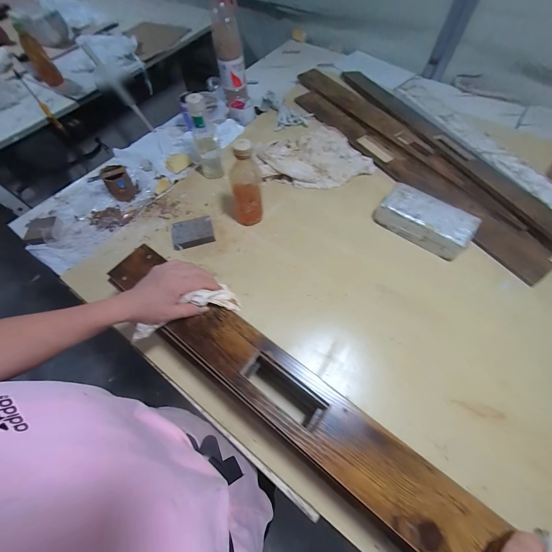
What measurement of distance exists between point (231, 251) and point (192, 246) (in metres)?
0.098

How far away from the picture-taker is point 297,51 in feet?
3.414

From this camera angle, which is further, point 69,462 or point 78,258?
point 78,258

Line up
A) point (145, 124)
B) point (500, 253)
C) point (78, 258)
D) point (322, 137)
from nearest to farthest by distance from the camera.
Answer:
1. point (500, 253)
2. point (78, 258)
3. point (322, 137)
4. point (145, 124)

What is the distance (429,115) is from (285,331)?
2.691 ft

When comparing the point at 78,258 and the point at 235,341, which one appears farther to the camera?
the point at 78,258

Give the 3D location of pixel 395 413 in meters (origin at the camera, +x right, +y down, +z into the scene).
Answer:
(0.211, 0.243, 0.432)

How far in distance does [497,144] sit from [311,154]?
518 millimetres

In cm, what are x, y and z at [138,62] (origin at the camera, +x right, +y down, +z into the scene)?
(-60.2, -93.6, 106.9)

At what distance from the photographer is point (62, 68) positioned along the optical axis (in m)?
1.126

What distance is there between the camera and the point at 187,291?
382mm

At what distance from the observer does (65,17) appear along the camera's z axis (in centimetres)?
122.7

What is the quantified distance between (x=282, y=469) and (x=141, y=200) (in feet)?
2.367

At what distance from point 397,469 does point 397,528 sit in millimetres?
56

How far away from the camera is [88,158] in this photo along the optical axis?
4.474 ft

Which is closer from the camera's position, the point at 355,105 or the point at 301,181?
the point at 301,181

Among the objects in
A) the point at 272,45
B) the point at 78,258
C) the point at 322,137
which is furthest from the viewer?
the point at 272,45

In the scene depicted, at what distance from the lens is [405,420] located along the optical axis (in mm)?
426

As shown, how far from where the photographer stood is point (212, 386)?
1.490ft

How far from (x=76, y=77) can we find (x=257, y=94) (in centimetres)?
88.2

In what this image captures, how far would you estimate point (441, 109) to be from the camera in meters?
0.787

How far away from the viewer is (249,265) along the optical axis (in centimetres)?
58.5

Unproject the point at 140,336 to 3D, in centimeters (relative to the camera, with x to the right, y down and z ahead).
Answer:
(-22.0, 9.8, 39.5)
